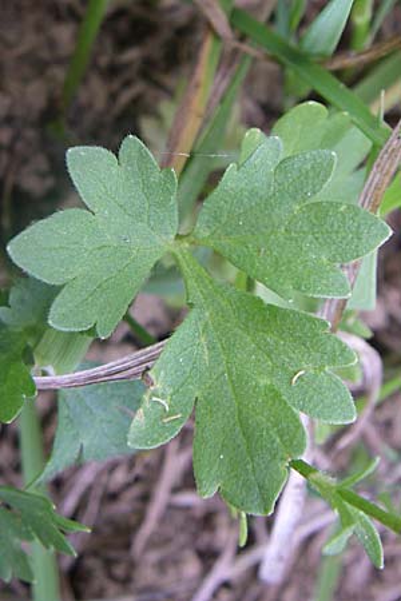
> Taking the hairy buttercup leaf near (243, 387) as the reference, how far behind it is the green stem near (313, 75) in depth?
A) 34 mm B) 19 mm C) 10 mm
A) 34 mm
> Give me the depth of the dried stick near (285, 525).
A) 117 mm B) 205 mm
B) 205 mm
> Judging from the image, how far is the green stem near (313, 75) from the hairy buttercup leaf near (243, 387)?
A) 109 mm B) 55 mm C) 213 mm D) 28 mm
B) 55 mm
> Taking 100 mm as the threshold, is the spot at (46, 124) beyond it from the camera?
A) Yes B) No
A) Yes
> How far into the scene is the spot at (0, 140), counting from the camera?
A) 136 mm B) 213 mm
B) 213 mm
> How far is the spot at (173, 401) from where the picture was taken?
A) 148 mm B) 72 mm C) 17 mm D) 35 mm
A) 148 mm
